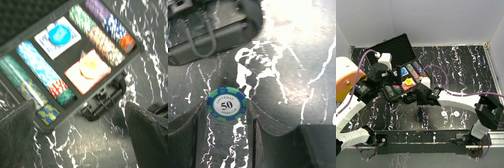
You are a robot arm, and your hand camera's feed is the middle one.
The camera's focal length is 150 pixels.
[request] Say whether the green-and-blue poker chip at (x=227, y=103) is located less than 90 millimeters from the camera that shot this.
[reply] No.
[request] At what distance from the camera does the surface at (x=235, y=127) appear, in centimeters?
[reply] 21.8 centimeters.
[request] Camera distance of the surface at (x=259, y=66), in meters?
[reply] 0.194 meters.
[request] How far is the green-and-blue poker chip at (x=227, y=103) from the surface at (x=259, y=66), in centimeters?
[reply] 7.1 centimeters.
